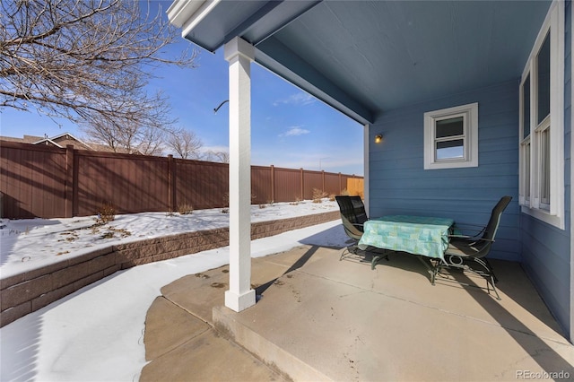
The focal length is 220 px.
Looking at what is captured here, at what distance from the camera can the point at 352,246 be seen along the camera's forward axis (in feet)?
12.4

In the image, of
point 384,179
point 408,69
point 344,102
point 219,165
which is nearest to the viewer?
point 408,69

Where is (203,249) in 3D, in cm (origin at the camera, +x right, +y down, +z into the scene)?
(-158, 111, 412)

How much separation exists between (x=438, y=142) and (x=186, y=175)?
611 cm

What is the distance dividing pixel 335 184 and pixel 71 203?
35.7 feet

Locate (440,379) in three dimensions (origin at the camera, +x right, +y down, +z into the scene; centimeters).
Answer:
(82, 101, 117)

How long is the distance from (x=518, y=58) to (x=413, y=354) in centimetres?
354

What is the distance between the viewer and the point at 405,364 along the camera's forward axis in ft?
4.20

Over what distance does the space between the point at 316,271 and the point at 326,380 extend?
1671mm

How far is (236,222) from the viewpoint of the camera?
6.26 feet

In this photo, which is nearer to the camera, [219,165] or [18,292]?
[18,292]

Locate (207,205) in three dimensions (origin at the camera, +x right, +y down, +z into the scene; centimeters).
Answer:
(-247, 46, 681)

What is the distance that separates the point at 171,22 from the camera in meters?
1.91

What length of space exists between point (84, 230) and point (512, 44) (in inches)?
256

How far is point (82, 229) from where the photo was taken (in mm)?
3803

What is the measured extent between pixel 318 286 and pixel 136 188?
516cm

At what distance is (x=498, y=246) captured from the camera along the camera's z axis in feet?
10.8

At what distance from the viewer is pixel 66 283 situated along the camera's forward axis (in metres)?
2.40

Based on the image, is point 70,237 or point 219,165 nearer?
point 70,237

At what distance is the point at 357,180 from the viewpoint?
46.8 ft

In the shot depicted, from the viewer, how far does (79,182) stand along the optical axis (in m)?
4.64

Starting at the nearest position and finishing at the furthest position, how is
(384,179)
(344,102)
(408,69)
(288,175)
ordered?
(408,69)
(344,102)
(384,179)
(288,175)

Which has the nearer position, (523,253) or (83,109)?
(523,253)
